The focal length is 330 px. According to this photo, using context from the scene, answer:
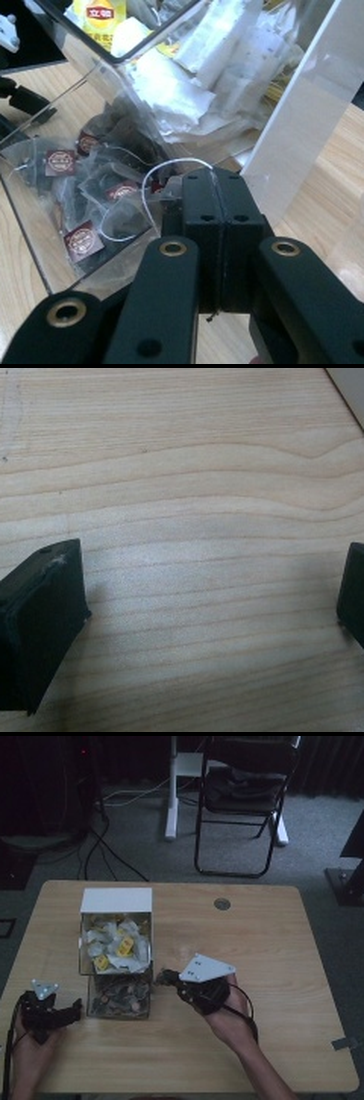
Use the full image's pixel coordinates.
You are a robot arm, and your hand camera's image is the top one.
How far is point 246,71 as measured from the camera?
138 millimetres

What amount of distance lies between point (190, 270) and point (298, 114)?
134 mm

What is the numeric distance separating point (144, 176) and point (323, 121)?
4.59 inches

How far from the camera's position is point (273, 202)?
25.3 cm

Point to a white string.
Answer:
(175,161)

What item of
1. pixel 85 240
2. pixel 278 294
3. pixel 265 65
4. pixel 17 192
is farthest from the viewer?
pixel 17 192

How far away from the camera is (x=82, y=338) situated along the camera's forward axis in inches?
2.01

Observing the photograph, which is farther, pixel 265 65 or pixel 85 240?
pixel 85 240

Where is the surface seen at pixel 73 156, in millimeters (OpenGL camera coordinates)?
(-79, 18, -239)

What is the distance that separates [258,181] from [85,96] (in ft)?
0.46

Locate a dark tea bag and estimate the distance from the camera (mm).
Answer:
(121, 219), 186 mm

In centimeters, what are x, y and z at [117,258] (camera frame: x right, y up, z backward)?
(-3.4, -4.0, -17.2)

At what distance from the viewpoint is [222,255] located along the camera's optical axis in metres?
0.08

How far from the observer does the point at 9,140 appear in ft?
0.77

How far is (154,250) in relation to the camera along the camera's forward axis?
0.07 meters

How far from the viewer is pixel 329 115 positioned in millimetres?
206

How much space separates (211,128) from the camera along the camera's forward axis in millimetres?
147

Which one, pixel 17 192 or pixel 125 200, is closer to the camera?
pixel 125 200

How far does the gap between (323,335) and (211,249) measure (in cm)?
3.6
